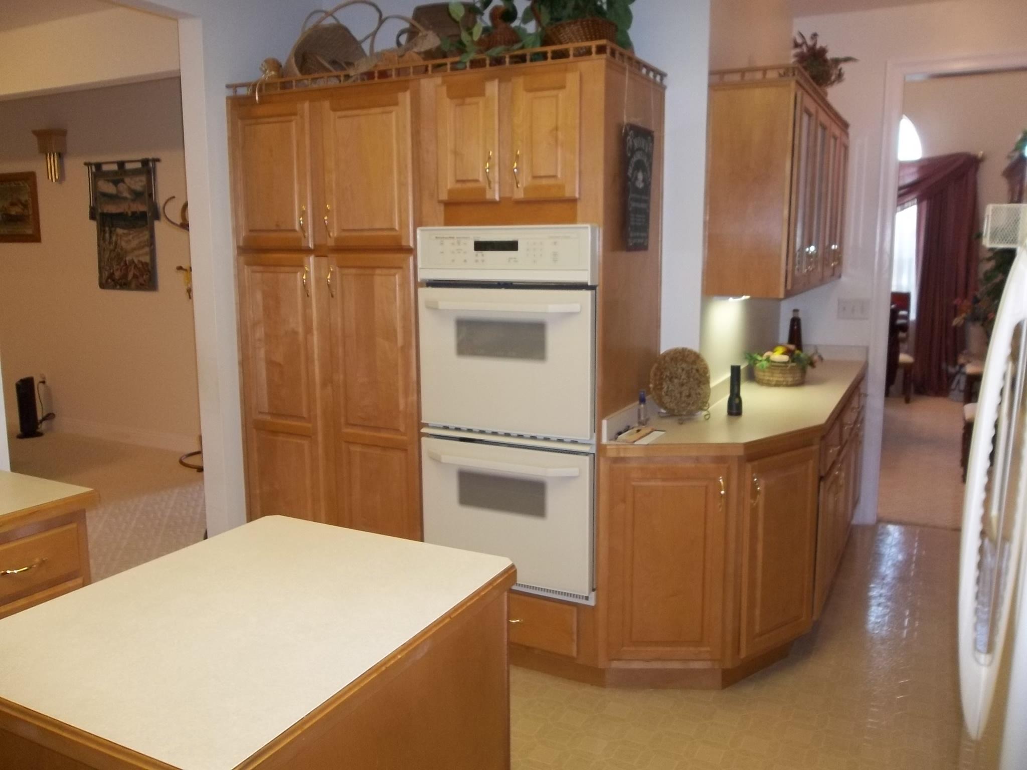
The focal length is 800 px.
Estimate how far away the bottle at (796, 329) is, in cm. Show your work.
Endpoints: (794, 308), (797, 349)
True size ≈ 21.8 cm
Size in the image = √((797 − 794)² + (349 − 308)²) = 41 px
Depth = focal length × true size ÷ size in the image = 800 × 21.8 ÷ 41 = 425.4 cm
